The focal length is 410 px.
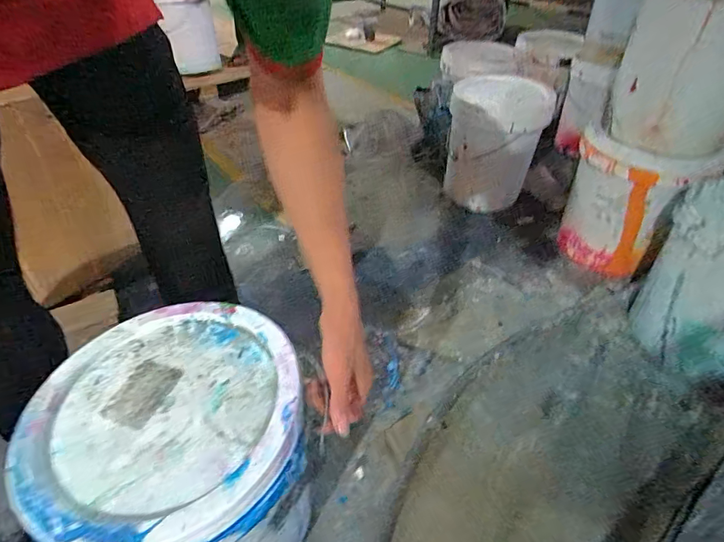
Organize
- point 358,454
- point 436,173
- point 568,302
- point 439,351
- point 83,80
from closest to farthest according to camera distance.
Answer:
point 83,80 → point 358,454 → point 439,351 → point 568,302 → point 436,173

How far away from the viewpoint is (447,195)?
1.51 m

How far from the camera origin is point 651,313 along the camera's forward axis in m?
1.01

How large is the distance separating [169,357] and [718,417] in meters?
1.03

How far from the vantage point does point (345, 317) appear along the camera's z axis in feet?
1.50

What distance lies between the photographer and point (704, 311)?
847 mm

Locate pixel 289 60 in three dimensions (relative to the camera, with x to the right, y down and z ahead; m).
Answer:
(-0.059, -0.173, 0.336)

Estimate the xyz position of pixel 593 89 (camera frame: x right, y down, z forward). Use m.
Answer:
(0.833, -0.653, 1.474)

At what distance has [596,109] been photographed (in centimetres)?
143.2

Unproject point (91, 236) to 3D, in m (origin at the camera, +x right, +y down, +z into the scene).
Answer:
(-0.581, -0.074, 0.880)

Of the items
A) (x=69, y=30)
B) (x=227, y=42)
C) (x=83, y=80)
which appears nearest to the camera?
(x=69, y=30)

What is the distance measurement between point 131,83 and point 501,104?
107.9cm

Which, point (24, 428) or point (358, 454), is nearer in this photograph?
point (24, 428)

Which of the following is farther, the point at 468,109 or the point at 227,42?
the point at 227,42

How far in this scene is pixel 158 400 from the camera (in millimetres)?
488

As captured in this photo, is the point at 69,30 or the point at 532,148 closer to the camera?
the point at 69,30

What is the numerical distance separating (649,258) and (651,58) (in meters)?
0.46

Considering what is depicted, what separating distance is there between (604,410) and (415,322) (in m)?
0.47

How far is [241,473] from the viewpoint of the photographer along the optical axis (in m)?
0.42

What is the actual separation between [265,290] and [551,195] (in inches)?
42.04

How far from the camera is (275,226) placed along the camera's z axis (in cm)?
141.3

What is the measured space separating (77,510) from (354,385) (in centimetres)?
28.8

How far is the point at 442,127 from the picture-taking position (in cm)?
155.1
